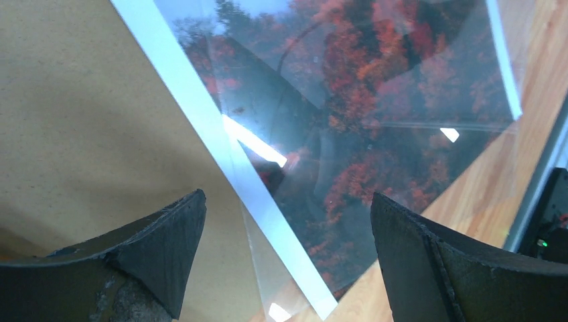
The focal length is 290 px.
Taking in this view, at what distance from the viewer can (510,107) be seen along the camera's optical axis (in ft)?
0.97

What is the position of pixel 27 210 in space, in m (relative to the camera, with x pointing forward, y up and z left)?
(0.125, -0.021, 0.114)

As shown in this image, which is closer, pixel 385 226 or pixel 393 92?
pixel 385 226

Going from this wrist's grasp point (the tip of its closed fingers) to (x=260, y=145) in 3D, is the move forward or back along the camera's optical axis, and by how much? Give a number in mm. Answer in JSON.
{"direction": "forward", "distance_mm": 23}

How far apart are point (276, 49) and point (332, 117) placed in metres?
0.06

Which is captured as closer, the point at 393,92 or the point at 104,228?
the point at 104,228

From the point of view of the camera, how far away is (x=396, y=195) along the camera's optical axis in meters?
0.23

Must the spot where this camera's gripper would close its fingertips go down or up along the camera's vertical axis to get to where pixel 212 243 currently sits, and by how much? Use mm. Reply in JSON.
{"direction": "down", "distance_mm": 28}

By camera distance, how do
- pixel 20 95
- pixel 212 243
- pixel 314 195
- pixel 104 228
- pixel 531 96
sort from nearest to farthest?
pixel 20 95, pixel 104 228, pixel 212 243, pixel 314 195, pixel 531 96

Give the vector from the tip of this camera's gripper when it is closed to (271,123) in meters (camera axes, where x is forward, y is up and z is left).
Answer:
(0.024, 0.041, 0.009)

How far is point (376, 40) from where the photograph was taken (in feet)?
0.66

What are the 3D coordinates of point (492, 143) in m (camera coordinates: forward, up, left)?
(0.290, 0.020, -0.206)

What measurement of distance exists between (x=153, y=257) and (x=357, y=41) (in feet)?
0.58

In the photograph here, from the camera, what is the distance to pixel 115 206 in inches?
5.53

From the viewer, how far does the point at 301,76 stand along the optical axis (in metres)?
0.18

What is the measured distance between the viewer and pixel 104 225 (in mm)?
139

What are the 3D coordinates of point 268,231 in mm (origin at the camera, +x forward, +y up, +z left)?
(183, -43, 13)

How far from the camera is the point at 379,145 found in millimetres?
217

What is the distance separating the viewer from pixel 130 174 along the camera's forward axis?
5.58 inches

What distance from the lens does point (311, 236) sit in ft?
0.65

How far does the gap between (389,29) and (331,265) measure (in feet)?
0.58

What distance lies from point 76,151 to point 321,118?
13.4 centimetres

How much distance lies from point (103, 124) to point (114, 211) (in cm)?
4.2

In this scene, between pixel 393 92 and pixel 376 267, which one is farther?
pixel 376 267

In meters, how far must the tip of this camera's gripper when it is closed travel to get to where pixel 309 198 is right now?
0.05

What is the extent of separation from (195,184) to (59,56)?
0.08m

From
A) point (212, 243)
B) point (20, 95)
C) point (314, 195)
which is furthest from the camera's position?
point (314, 195)
